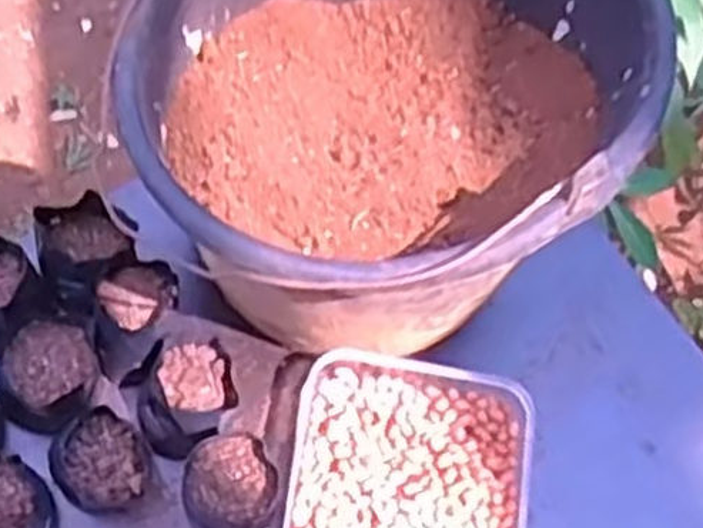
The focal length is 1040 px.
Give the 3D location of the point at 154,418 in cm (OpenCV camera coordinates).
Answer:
(-13.2, 10.4, 68.1)

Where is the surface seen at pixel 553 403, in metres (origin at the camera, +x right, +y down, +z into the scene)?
(0.140, 0.098, 0.743)

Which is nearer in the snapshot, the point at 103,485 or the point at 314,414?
the point at 103,485

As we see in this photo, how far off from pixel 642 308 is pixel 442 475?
0.680ft

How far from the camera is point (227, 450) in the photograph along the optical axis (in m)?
0.643

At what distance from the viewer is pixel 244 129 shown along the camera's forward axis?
630mm

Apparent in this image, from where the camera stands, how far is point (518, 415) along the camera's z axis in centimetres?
72.0

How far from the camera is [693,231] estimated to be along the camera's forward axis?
1739 millimetres

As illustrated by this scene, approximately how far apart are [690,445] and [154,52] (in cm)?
45.2

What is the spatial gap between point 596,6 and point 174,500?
414 mm

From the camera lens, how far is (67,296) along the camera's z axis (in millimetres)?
706

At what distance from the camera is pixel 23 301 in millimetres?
694

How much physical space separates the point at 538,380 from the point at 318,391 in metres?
0.156

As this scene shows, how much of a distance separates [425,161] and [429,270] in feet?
0.432

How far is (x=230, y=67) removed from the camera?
674mm

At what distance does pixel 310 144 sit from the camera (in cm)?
65.4

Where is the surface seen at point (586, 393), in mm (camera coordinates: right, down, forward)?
(164, 92, 755)

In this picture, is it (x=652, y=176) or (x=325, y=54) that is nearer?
(x=325, y=54)

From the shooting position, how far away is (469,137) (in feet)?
2.241

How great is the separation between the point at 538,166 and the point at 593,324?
174 millimetres

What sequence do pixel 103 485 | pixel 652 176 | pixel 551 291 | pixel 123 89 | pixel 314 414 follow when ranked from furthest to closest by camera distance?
pixel 652 176
pixel 551 291
pixel 314 414
pixel 103 485
pixel 123 89

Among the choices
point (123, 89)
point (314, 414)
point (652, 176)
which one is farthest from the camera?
point (652, 176)
